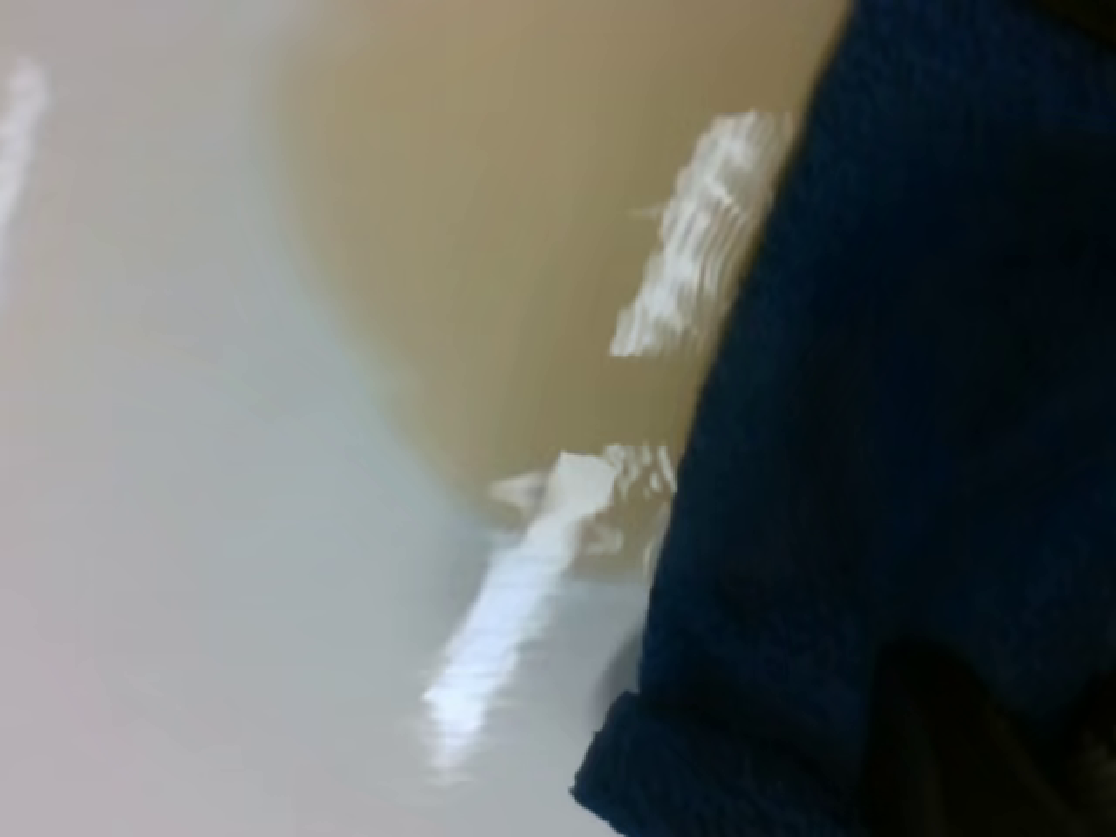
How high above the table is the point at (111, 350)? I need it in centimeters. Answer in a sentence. Its height is 0.0 cm.
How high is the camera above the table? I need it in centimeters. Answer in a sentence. It's 12.8 cm up.
